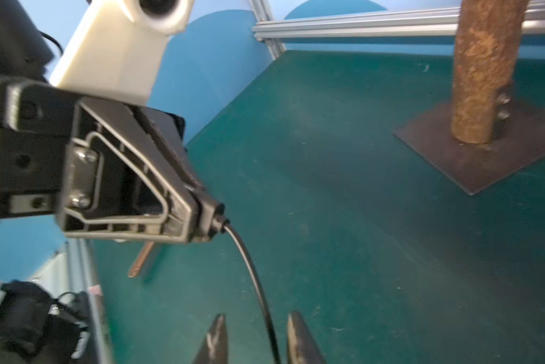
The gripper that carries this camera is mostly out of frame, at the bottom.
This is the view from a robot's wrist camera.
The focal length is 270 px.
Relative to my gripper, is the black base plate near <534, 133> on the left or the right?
right
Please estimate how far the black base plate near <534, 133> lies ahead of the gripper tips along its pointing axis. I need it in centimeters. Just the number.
25.5
